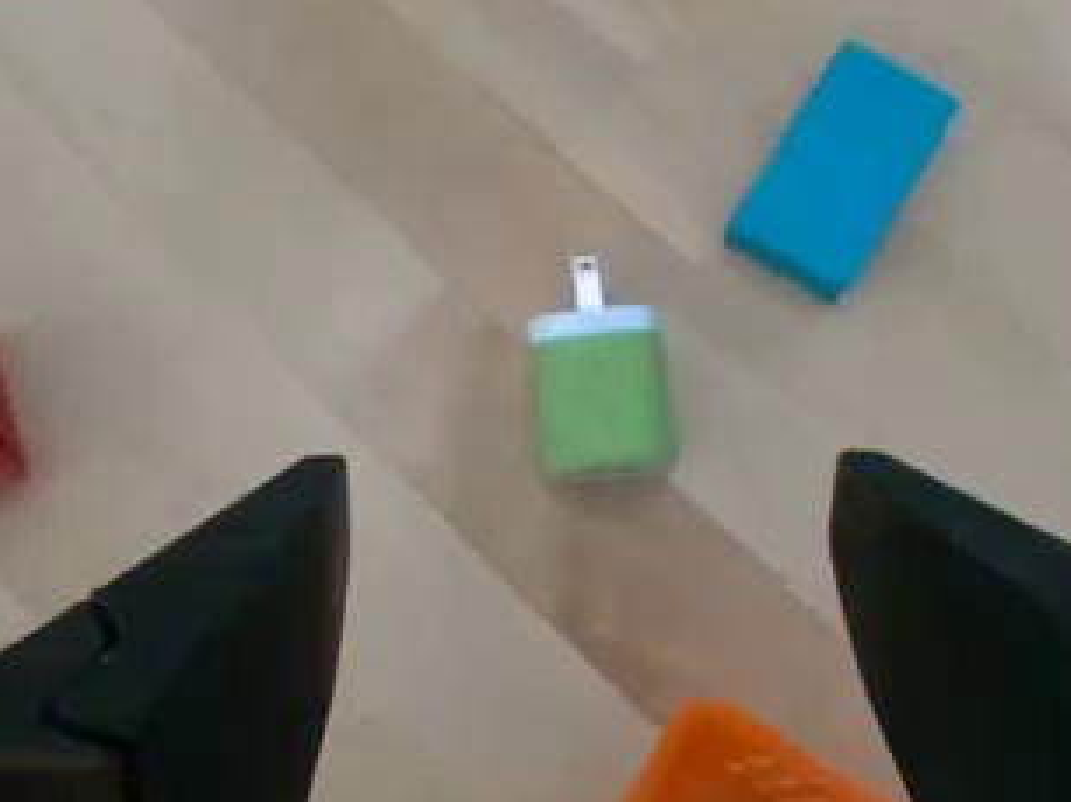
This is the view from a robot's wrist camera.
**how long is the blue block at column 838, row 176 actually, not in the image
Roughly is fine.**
63 mm

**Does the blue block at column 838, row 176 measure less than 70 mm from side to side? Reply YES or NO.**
YES

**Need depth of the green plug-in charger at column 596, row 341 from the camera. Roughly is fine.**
270 mm

